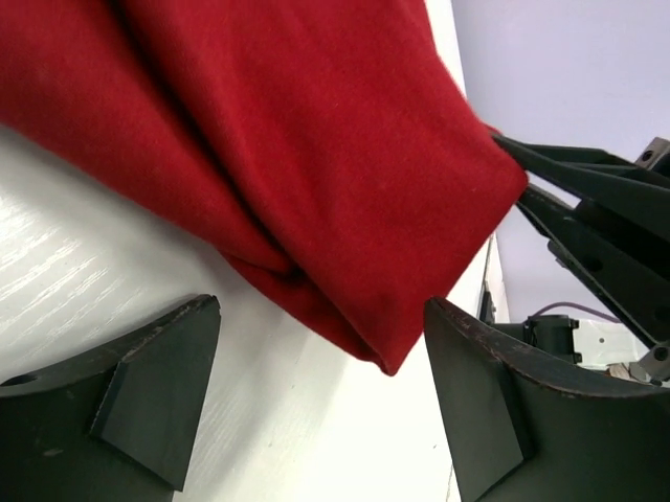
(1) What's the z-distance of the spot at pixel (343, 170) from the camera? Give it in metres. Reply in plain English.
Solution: Along the camera's viewing axis, the spot at pixel (343, 170) is 0.153 m out.
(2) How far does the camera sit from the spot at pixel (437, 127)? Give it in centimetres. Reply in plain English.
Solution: The spot at pixel (437, 127) lies at roughly 17.2 cm from the camera.
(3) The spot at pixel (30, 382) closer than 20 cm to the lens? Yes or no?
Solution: yes
